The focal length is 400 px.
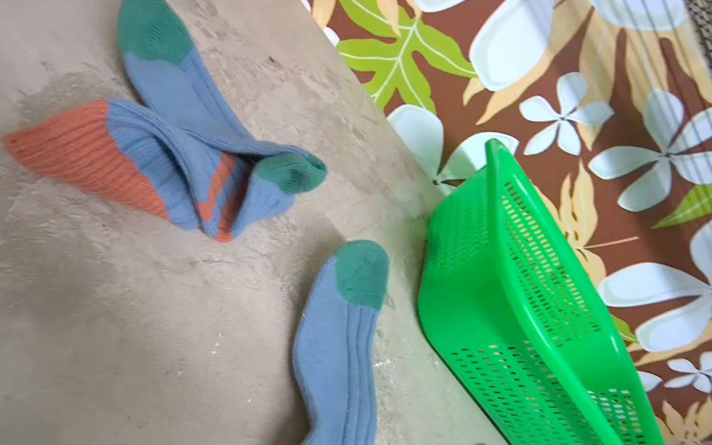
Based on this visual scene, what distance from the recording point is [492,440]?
381 mm

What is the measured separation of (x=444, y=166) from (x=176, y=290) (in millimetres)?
463

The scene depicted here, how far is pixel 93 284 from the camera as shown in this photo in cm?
15.3

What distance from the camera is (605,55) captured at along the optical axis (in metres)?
0.483

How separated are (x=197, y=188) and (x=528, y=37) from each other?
0.435m

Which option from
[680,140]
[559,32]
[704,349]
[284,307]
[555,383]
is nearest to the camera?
[284,307]

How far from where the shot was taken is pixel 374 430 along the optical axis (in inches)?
9.49

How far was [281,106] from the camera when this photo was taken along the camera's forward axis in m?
0.328

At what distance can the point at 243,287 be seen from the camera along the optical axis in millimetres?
218

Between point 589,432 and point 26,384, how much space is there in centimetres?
37.9

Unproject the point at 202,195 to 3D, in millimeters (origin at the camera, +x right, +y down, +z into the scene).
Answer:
(-77, -13, 190)

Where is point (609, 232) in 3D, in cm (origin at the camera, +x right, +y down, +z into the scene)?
(34.3, 1.5, 60.0)

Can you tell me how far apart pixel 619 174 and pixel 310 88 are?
0.413 meters

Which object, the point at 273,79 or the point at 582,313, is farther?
the point at 582,313

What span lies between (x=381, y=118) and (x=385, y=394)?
32.0cm

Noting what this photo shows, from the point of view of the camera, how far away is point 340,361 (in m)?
0.243

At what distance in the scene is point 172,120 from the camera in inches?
8.21

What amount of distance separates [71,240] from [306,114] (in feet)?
0.777

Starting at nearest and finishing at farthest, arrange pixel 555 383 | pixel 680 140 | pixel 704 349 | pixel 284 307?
pixel 284 307
pixel 555 383
pixel 680 140
pixel 704 349

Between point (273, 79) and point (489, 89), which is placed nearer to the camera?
point (273, 79)

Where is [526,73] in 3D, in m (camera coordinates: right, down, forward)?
(0.193, -0.161, 0.504)

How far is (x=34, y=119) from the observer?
0.161 metres

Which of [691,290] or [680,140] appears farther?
[691,290]
